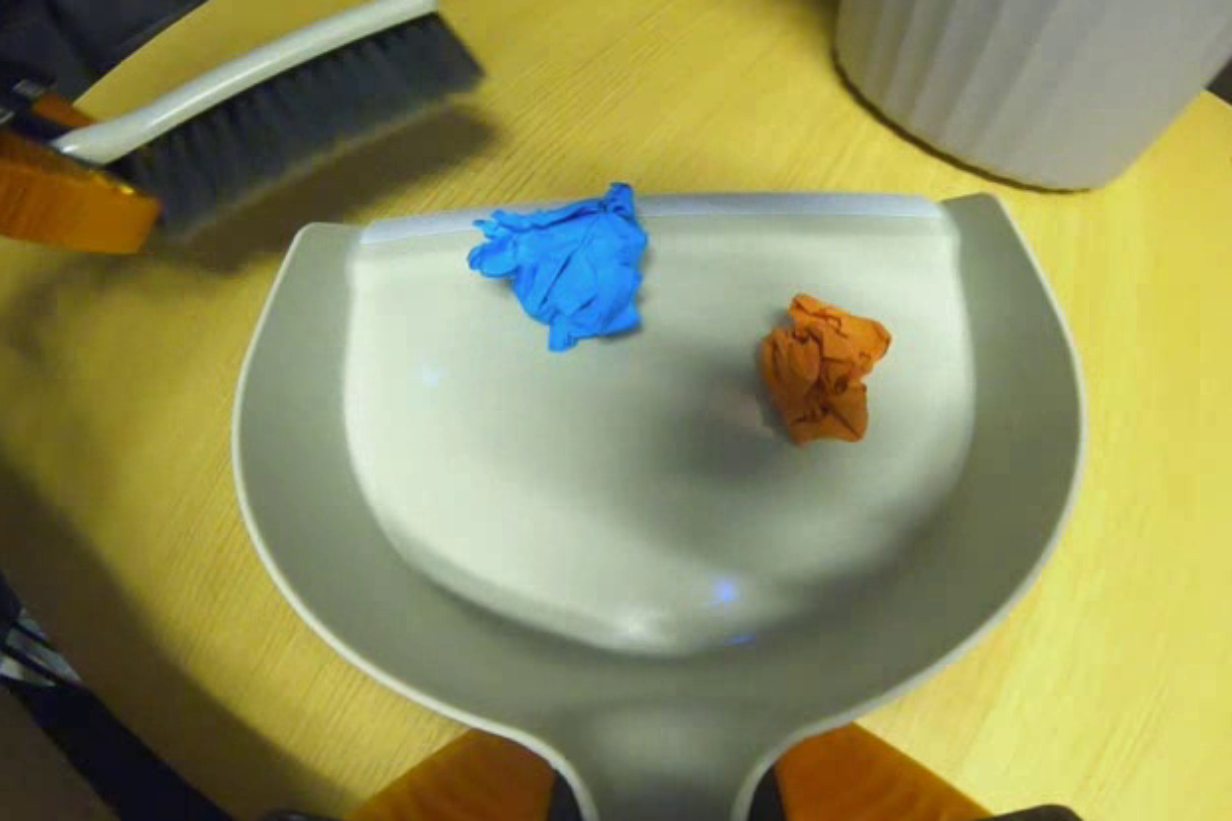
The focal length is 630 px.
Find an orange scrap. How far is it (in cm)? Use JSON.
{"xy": [814, 357], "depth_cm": 15.7}
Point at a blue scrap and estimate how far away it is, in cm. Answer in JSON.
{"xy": [568, 252], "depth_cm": 15.4}
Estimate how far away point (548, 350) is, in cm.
16.7
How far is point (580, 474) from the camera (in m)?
0.158
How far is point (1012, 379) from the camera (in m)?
0.144
